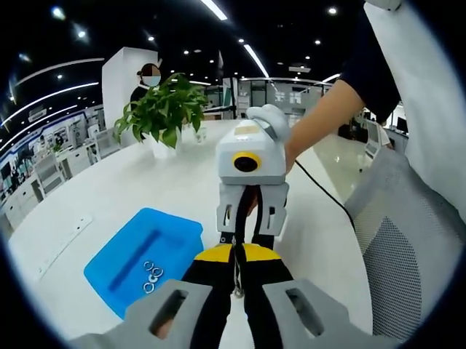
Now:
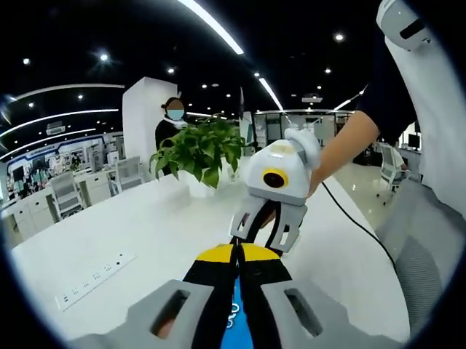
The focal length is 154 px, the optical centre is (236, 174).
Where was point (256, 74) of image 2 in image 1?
[241, 40]
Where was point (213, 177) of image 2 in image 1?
[171, 137]
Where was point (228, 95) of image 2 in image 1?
[211, 61]
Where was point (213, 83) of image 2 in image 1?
[195, 49]
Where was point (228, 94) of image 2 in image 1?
[211, 60]
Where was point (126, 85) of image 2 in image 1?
[105, 57]
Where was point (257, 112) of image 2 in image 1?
[242, 78]
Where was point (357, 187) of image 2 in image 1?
[341, 160]
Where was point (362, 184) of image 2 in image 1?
[346, 158]
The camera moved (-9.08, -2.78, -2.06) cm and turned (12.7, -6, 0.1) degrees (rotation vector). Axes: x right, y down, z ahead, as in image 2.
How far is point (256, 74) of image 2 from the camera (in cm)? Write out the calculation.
In image 1: (241, 40)
Lens distortion: too large to triangulate
Depth ≈ 339.8 cm
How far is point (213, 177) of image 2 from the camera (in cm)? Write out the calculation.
In image 1: (171, 137)
Lens distortion: too large to triangulate
Depth ≈ 55.8 cm
